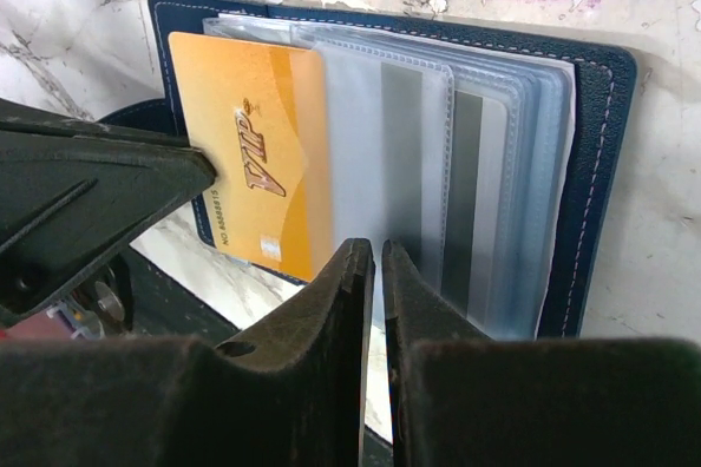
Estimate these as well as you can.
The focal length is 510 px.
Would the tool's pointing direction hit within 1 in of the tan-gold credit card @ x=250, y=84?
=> No.
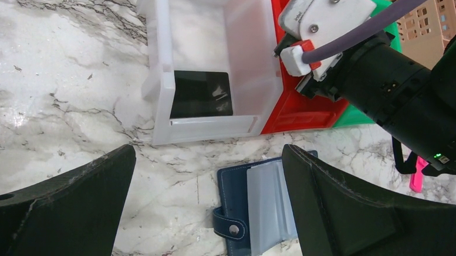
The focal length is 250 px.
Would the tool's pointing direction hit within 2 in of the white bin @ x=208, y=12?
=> Yes.
